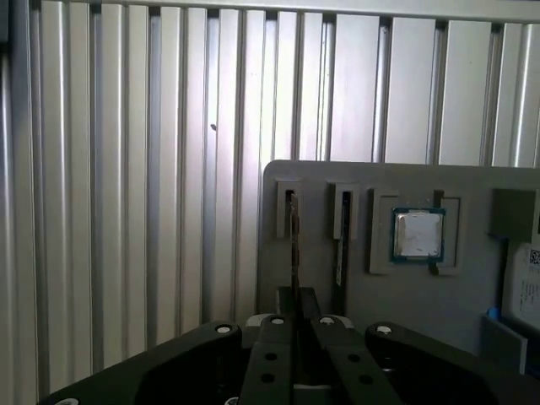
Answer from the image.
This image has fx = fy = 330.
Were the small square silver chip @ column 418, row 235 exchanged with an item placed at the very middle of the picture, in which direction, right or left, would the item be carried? right
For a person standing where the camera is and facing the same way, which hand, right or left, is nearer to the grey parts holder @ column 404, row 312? right
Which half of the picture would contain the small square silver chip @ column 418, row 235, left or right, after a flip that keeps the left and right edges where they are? right
